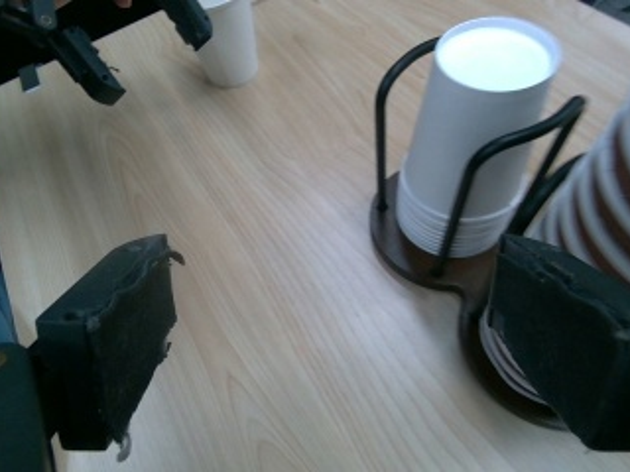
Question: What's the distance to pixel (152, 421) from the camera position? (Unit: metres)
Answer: Somewhere near 0.272m.

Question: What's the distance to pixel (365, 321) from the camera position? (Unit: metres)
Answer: Somewhere near 0.293m.

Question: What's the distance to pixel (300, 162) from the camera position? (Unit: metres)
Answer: Somewhere near 0.372m.

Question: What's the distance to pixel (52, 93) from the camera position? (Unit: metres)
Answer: Somewhere near 0.462m.

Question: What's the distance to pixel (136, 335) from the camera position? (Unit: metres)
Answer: Somewhere near 0.075m.

